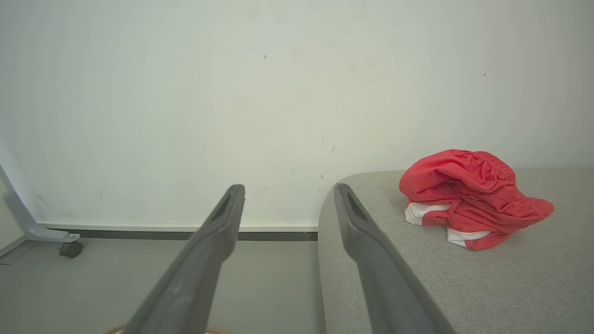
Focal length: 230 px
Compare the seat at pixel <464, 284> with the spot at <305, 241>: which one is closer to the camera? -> The seat at pixel <464, 284> is closer to the camera.
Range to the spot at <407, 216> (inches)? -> That's 13.9 inches.
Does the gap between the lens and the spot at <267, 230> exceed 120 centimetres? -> no
